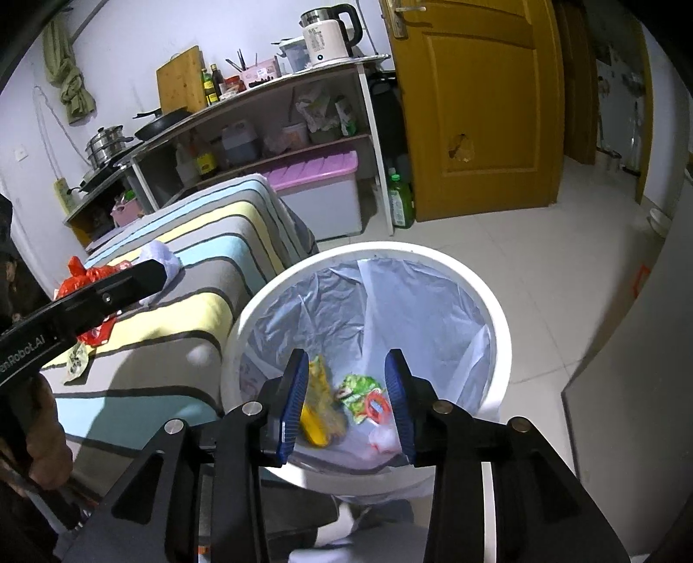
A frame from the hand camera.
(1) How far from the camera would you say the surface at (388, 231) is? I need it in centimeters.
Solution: About 109.5 centimeters.
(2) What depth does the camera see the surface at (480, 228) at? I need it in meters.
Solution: Close to 1.018 meters.
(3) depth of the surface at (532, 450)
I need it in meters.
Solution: Depth: 0.050 meters.
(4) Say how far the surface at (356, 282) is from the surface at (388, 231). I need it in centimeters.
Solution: Looks like 84.3 centimeters.
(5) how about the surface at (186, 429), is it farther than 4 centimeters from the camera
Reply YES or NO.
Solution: YES
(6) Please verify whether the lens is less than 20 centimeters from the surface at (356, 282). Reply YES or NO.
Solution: NO
